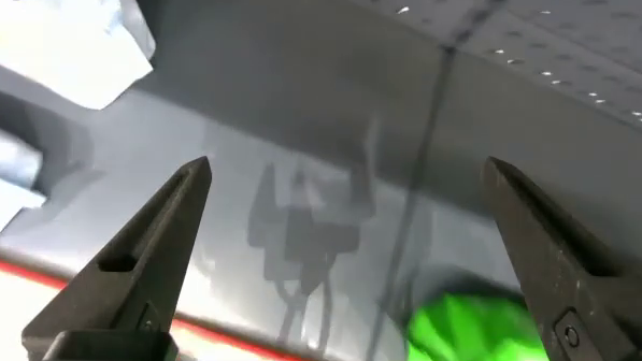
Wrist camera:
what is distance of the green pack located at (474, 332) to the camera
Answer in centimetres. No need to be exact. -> Close to 19 centimetres.
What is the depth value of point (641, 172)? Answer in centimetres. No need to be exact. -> 34 centimetres.
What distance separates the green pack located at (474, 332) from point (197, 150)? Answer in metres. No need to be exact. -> My estimate is 0.22 metres.
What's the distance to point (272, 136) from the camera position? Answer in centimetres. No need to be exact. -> I'd say 28 centimetres.
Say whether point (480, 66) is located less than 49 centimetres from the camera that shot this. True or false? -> true
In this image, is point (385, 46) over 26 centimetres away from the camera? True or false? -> true
